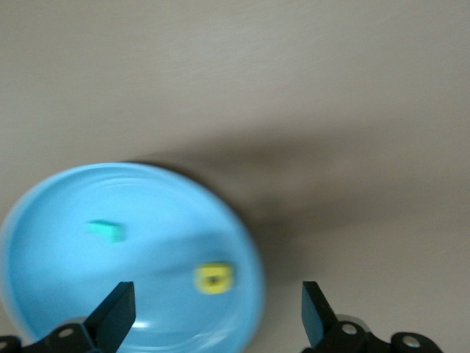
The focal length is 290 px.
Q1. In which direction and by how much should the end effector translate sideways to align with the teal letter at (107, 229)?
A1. Left: 0.092 m

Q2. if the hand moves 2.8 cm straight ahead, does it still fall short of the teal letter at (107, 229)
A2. Yes

